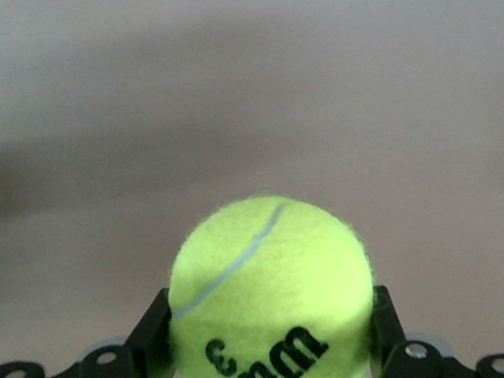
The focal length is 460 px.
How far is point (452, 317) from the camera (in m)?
0.553
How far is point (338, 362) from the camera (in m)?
0.116
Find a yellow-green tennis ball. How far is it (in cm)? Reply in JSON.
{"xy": [273, 284], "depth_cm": 11.5}
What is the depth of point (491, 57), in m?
0.453
